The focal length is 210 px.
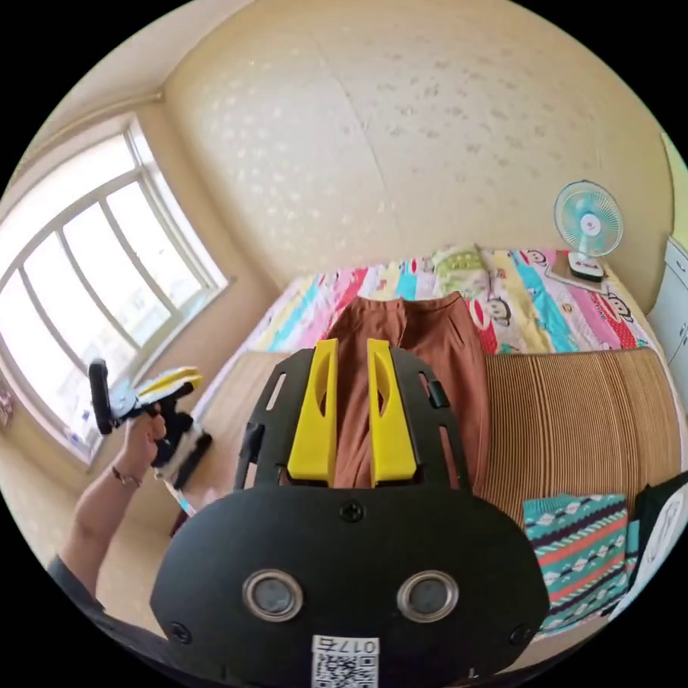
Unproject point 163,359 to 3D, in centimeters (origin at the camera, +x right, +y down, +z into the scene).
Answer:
(-130.4, 10.1, 121.2)

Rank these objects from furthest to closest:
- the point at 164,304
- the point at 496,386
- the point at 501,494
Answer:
the point at 164,304
the point at 496,386
the point at 501,494

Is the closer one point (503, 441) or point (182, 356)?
point (503, 441)

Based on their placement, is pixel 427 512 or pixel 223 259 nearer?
pixel 427 512

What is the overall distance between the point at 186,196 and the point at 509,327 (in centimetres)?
242.1

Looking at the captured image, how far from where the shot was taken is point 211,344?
1495mm

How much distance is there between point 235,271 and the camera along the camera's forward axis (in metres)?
1.69

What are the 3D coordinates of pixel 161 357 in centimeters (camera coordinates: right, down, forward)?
(-131.4, 9.0, 119.8)

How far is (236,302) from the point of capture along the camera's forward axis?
1.69 m

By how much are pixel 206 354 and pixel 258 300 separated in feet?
2.24

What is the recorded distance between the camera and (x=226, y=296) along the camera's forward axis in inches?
63.89

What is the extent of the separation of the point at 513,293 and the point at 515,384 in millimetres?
441

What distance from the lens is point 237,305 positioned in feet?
5.56

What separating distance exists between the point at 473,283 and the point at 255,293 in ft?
5.72

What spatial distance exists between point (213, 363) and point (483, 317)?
1.77m

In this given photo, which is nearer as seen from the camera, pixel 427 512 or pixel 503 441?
pixel 427 512

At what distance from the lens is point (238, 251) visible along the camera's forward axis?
1.72 metres

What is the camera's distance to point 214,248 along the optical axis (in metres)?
1.53

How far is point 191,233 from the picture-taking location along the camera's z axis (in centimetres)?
139.5

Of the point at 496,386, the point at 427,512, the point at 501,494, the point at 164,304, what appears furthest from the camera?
the point at 164,304

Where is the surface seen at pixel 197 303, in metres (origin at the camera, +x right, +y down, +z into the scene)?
(-1.229, -0.340, 1.522)

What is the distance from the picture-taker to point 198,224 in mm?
1410
